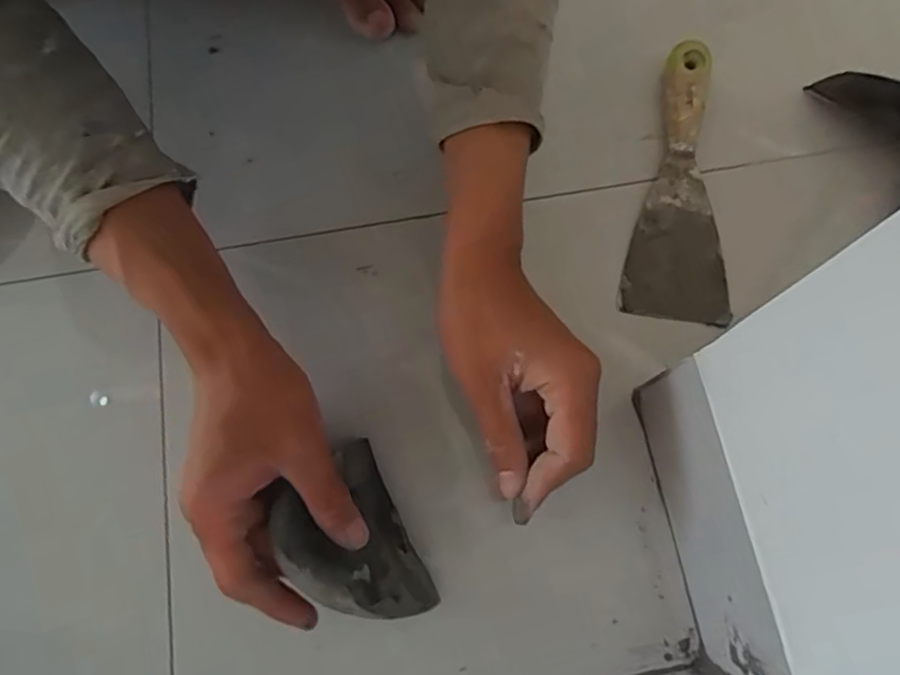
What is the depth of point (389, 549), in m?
0.32
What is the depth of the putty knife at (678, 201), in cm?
41.5
